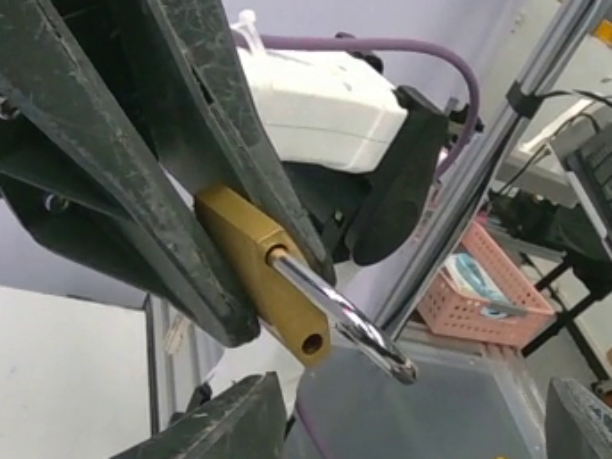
Depth comparison between the spot at pixel (2,40) and the spot at pixel (377,152): which is farther?
[A] the spot at pixel (2,40) [B] the spot at pixel (377,152)

B

Determine whether the spot at pixel (330,97) is positioned at a distance of less than 20 cm from the camera.
[A] Yes [B] No

B

Straight-line distance, the spot at pixel (512,392) to the spot at pixel (330,97)?
[A] 34.6 cm [B] 81.4 cm [C] 53.1 cm

B

distance from the spot at pixel (2,40) to the spot at pixel (363,190)?
[A] 33.5 cm [B] 60.4 cm

A

Is the gap between the camera and the spot at pixel (434,431) smaller than 170 cm?
[A] No [B] Yes

B

Can you see whether the spot at pixel (512,392) or the spot at pixel (270,125) is farther from the camera?
[A] the spot at pixel (270,125) [B] the spot at pixel (512,392)

B

If I'm looking through this camera, how far away is the spot at pixel (363,190)?
[A] 228.2 cm [B] 49.2 cm [C] 106.0 cm

B

